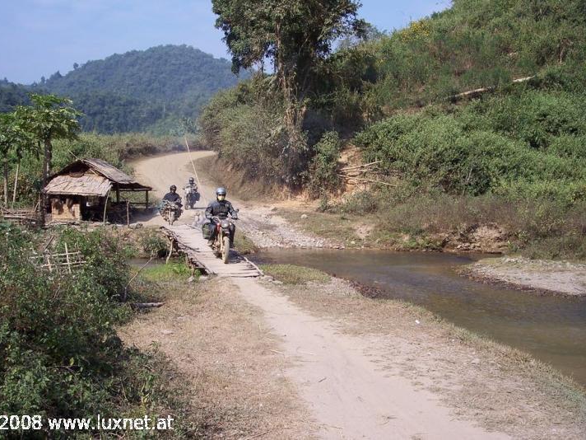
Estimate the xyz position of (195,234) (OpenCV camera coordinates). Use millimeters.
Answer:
(-2715, 401, 16351)

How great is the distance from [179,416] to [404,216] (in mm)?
17877

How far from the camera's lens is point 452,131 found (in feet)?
87.0

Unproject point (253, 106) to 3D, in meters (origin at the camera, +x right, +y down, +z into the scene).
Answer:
(-2.08, -6.00, 31.21)

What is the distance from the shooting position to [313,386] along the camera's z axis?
672 cm

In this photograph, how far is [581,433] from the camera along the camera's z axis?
5731 mm

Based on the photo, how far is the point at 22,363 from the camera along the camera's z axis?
4698 mm

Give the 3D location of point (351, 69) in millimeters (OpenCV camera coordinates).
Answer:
(3205, -8187, 32147)

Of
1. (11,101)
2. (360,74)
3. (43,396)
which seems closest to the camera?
(43,396)

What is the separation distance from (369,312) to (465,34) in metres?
30.9

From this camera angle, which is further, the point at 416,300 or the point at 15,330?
the point at 416,300

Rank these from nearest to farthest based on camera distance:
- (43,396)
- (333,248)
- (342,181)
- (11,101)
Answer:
(43,396) < (333,248) < (342,181) < (11,101)

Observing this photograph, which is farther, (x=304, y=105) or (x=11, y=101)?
(x=11, y=101)

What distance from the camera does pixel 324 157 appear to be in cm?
2704

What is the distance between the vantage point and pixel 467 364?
7.68 meters

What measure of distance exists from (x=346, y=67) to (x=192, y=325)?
25.2m

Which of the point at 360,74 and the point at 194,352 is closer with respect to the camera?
the point at 194,352

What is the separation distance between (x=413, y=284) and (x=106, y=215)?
12131mm

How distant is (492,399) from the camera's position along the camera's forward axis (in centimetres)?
645

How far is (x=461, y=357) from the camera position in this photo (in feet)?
26.3

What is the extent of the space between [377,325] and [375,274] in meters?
7.30

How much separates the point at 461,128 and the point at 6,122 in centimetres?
1924

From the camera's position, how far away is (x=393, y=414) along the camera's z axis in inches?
235
